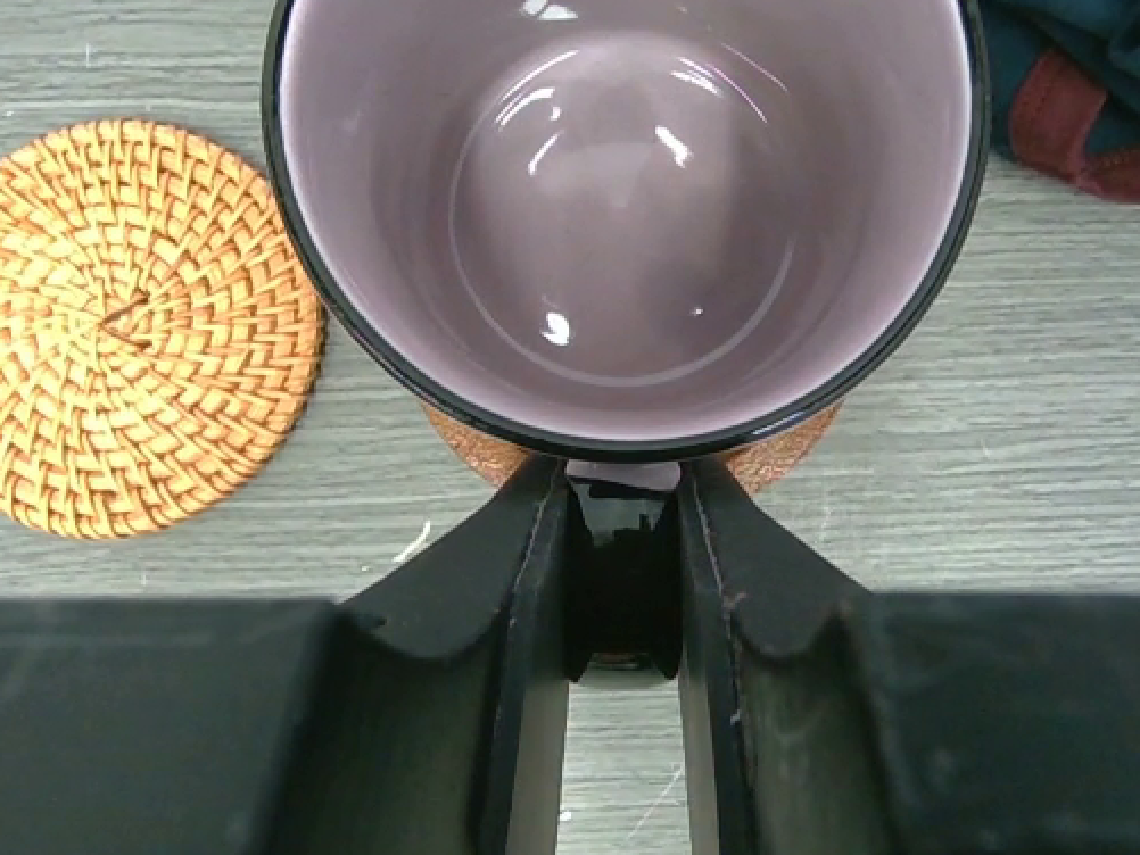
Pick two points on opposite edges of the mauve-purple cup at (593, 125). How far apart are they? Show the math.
True size ≈ 8.6 cm
Opposite edges: (265, 125), (979, 125)
Size in pixels = 979 - 265 = 714 px
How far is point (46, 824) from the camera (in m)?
0.03
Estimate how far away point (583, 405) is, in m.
0.13
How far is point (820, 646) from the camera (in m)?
0.04
